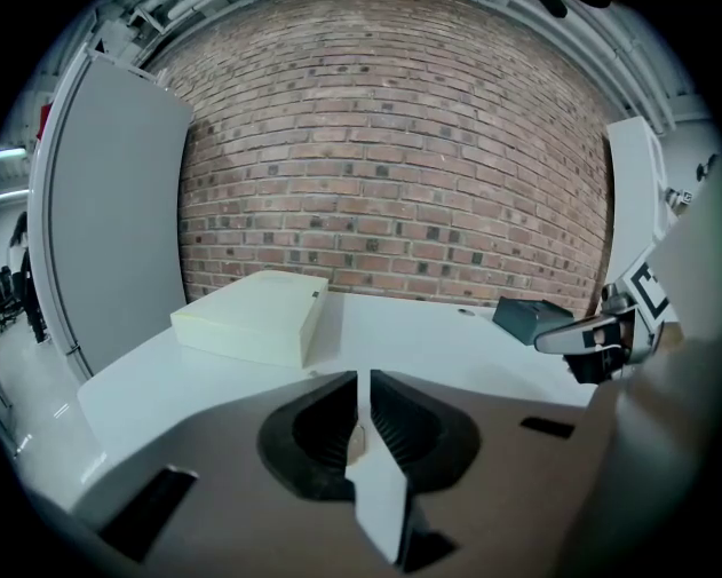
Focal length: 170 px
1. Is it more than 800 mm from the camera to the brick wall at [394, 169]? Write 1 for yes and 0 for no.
0
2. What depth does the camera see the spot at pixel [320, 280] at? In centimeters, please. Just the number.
49.0
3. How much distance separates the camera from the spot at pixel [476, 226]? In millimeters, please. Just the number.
510
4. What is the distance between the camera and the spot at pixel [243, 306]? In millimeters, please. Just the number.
276
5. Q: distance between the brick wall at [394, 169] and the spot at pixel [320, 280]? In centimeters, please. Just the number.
41.4
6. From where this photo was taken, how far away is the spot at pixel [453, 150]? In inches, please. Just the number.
17.2
